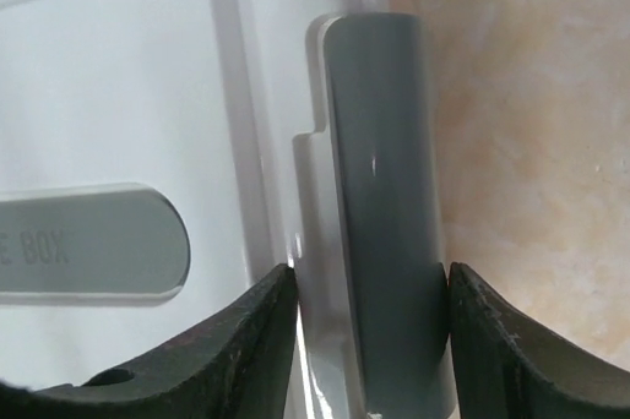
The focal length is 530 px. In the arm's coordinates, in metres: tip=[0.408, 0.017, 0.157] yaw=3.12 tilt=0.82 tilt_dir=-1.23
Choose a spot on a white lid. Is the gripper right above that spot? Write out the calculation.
White lid: pixel (90, 32)
Where the gripper would land: (373, 274)
Error right in the picture ≈ -0.082 m
Error up in the picture ≈ 0.068 m
Picture right, in the arm's axes = (cos(yaw), sin(yaw)) = (cos(3.12), sin(3.12)) = (-1.000, 0.022)
Picture up, in the arm's axes = (-sin(yaw), cos(yaw)) = (-0.022, -1.000)
Move = error right * picture right + error up * picture up = -0.082 * (-1.000, 0.022) + 0.068 * (-0.022, -1.000) = (0.081, -0.070) m
Goal = tip + move = (0.408, 0.017) + (0.081, -0.070) = (0.489, -0.053) m
Distance to move = sqrt(0.081^2 + (-0.070)^2) = 0.107 m
Lined up (within 0.02 m)? 0.107 >= 0.02, so no
